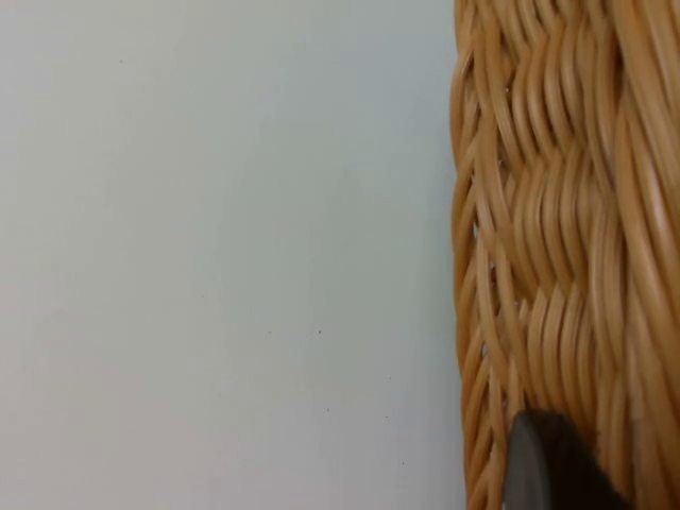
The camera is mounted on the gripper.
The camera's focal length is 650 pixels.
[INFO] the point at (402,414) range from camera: 28.0 centimeters
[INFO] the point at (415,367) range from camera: 28.5 centimeters
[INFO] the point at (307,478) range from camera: 25.5 centimeters
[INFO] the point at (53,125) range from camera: 22.2 centimeters
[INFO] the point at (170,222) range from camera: 23.8 centimeters
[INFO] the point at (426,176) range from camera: 29.8 centimeters
